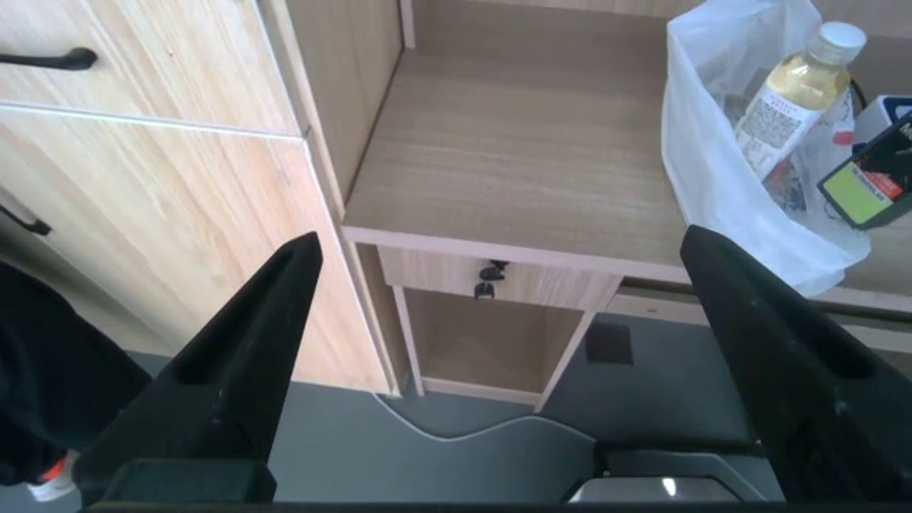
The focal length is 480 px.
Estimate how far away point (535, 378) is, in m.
1.01
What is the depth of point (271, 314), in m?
0.10
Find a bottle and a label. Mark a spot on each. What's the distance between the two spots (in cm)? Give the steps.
Bottle: at (805, 84), depth: about 42.1 cm
Label: at (777, 121), depth: about 45.0 cm
Difference across the image: about 2.5 cm
Depth difference = 45.0 - 42.1 = 2.9 cm
Distance = sqrt(difference across the image^2 + depth difference^2) = sqrt(2.5^2 + 2.9^2) = 3.8 cm
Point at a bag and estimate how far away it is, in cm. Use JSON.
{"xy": [733, 37], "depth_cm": 55.2}
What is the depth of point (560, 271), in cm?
52.8
